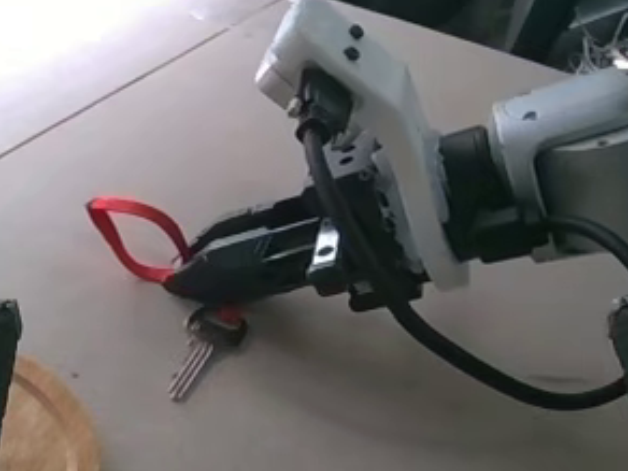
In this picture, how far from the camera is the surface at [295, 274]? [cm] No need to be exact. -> About 32 centimetres.
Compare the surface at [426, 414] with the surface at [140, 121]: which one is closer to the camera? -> The surface at [426, 414].
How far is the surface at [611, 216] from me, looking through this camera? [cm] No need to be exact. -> About 29 centimetres.
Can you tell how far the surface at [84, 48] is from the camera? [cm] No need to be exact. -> About 55 centimetres.
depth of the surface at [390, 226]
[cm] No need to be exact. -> About 30 centimetres.
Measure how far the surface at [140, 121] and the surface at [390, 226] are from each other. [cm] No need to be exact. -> About 23 centimetres.
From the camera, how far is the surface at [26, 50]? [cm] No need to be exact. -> About 54 centimetres.
